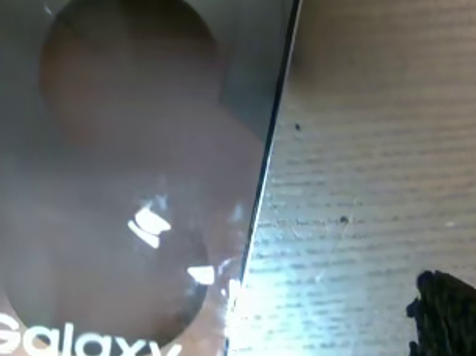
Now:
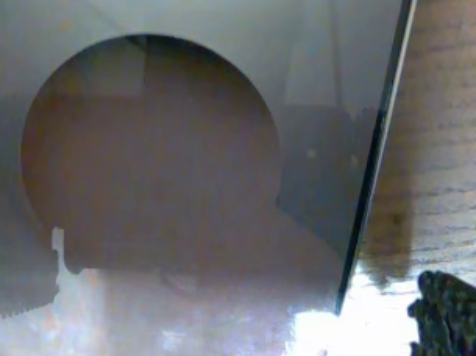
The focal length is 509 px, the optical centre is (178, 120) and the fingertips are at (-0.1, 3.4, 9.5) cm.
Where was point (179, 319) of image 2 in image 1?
[148, 190]
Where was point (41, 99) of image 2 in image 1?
[56, 26]
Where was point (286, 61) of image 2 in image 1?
[224, 1]
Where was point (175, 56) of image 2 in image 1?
out of view
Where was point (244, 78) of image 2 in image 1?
[194, 12]
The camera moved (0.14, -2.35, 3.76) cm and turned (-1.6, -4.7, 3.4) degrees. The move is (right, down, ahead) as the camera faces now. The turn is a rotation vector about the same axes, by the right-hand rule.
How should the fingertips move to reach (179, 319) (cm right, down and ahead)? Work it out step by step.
Match in image 1: (148, 190)
Lens distortion: small
Without the rotation = (148, 190) rotated by (1.6, 4.7, -3.4) degrees = (194, 176)
Parallax in y = 176 - 319 = -143 px
Pixels from centre = 176 - 120 = 56 px
Depth = (focal length · move down - pixels from centre · move ahead) / parallax = (509 · (-2.35) - 56 · 3.76) / (-143) = (-1196.15 - 210.56) / (-143) = -1406.71 / (-143) = 9.8 cm
Right of the camera = (x - centre x) · depth / focal length = (179 - 178) · 9.8 / 509 = 0.0 cm
Down from the camera = (y - centre y) · depth / focal length = (319 - 120) · 9.8 / 509 = 3.8 cm
From the fingertips = (right, down, depth) - fingertips = (0.0, 3.8, 9.8) - (-0.1, 3.4, 9.5) = (0.1, 0.4, 0.3) cm
If I closed now, would that point be between the fingertips? yes
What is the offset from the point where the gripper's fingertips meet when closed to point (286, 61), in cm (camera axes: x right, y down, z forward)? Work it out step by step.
Match in image 1: (224, 1)
Lens distortion: small
Without the rotation = (224, 1) rotated by (1.6, 4.7, -3.4) degrees = (259, -19)
Parallax in y = -19 - 61 = -80 px
Pixels from centre = -19 - 120 = -139 px
Depth = (focal length · move down - pixels from centre · move ahead) / parallax = (509 · (-2.35) - (-139) · 3.76) / (-80) = (-1196.15 - (-522.64)) / (-80) = -673.51 / (-80) = 8.4 cm
Right of the camera = (x - centre x) · depth / focal length = (286 - 178) · 8.4 / 509 = 1.8 cm
Down from the camera = (y - centre y) · depth / focal length = (61 - 120) · 8.4 / 509 = -1.0 cm
From the fingertips = (right, down, depth) - fingertips = (1.8, -1.0, 8.4) - (-0.1, 3.4, 9.5) = (1.9, -4.4, -1.1) cm
If I closed now, would that point be between the fingertips? no
